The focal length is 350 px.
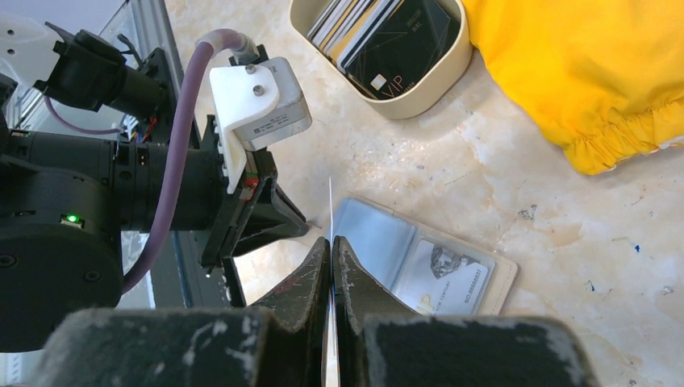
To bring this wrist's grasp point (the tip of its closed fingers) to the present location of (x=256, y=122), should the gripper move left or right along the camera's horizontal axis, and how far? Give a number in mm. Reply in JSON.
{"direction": "left", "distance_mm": 40}

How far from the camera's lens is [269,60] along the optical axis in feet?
0.62

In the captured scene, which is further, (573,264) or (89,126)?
(89,126)

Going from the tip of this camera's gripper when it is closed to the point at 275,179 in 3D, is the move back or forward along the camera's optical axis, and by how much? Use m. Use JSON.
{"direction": "forward", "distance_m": 0.075}

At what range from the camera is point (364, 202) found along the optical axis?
30.3 cm

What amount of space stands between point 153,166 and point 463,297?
0.22 m

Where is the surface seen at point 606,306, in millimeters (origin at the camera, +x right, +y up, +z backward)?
(160, -67, -209)

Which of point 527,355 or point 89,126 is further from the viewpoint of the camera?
point 89,126

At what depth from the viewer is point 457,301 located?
0.830ft

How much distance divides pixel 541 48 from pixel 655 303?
0.17m

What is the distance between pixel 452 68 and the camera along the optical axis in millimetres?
265

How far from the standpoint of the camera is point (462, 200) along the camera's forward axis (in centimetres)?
26.7

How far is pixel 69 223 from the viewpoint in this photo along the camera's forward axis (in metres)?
0.13

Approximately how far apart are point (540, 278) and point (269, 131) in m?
0.20

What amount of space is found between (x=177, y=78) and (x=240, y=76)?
39.6cm

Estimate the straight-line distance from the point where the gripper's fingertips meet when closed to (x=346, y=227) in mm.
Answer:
155

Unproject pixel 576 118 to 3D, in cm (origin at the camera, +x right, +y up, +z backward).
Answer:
(15.1, 5.0, -22.3)

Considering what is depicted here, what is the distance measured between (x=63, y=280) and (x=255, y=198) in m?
0.11

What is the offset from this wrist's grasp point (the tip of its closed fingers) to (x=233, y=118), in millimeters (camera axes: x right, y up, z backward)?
(-51, 60, -27)

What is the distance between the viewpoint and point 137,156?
20.5cm

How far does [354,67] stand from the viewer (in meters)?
0.29

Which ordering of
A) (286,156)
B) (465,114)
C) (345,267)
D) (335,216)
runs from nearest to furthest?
(345,267) < (465,114) < (335,216) < (286,156)

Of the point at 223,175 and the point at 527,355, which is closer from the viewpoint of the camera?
the point at 527,355

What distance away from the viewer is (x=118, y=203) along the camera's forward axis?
0.637 feet

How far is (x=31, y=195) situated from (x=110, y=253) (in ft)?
0.13

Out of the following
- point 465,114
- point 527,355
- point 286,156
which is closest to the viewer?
point 527,355

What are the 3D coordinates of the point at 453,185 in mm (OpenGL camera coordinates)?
(87, 9, -272)
